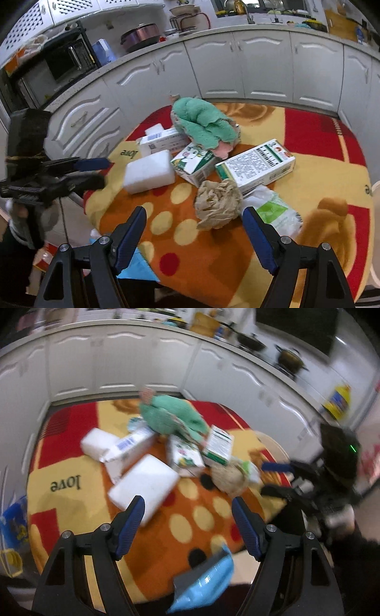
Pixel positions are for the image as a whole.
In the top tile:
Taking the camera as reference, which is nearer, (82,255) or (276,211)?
(82,255)

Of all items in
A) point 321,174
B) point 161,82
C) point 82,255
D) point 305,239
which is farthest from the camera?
point 161,82

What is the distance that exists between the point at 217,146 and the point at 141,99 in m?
0.852

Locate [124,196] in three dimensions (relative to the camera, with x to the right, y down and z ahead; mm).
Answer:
(-121, 77, 255)

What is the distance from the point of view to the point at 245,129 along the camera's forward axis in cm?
28.6

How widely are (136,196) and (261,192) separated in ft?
0.652

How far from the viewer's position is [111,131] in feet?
2.487

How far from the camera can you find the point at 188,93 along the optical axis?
4.459 ft

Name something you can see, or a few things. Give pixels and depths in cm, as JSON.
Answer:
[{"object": "white foam block", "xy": [149, 172], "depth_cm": 23.7}, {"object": "patterned tablecloth", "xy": [315, 181], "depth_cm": 16.2}, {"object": "crumpled brown paper ball", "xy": [218, 204], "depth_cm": 14.2}, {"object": "green towel", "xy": [203, 122], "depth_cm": 22.2}, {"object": "green label", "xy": [275, 212], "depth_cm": 14.1}, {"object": "long white-green carton", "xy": [258, 164], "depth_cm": 18.5}]

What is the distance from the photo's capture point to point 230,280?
0.118m

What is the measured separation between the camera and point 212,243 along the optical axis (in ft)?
0.513

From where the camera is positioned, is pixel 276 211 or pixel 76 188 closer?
pixel 76 188

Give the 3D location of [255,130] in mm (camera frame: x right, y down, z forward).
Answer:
(126, -46, 273)

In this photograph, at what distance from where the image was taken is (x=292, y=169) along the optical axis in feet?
0.604

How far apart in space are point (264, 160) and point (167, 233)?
0.162m

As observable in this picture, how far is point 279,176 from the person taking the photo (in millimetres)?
183

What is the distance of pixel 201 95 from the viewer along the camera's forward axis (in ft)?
5.053

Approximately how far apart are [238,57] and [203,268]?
138.0 cm
